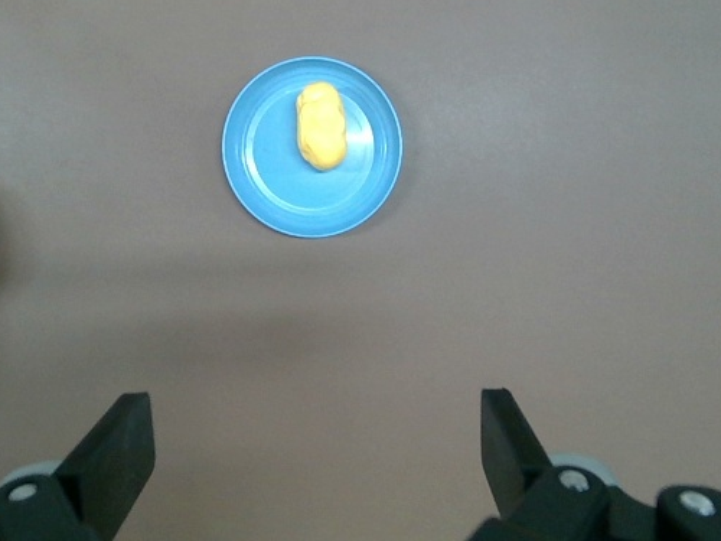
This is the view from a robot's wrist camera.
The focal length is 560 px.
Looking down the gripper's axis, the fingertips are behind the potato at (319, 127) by 0.439 meters.
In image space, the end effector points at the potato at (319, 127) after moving up.
